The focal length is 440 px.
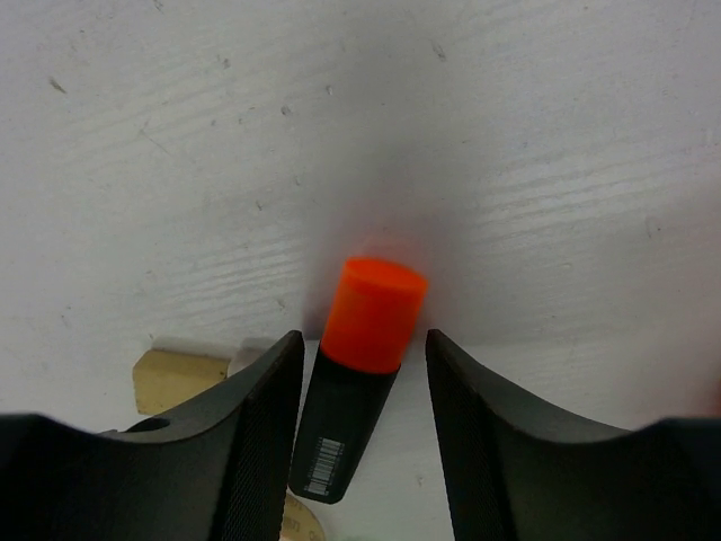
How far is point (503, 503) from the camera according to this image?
0.222 ft

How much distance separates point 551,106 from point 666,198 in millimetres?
44

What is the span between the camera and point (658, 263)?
0.443 ft

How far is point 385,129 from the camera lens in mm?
123

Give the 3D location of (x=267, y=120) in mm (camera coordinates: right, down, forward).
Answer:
(-29, -44, 124)

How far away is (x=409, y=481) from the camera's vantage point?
0.603ft

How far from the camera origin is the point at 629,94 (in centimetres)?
11.5

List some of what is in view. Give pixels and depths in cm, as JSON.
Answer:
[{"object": "orange cap", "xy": [366, 338], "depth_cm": 13.4}]

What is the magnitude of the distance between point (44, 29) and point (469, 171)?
4.77 inches

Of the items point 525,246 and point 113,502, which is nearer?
point 113,502

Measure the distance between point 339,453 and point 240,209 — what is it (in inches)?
3.62

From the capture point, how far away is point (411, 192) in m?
0.130

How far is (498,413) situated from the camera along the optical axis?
7.8cm

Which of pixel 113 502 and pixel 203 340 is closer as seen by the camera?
pixel 113 502

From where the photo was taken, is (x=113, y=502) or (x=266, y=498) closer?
(x=113, y=502)

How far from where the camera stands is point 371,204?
133 millimetres

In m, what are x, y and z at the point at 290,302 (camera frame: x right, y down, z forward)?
(-0.027, 0.008, 0.149)

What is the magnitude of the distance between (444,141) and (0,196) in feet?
0.458
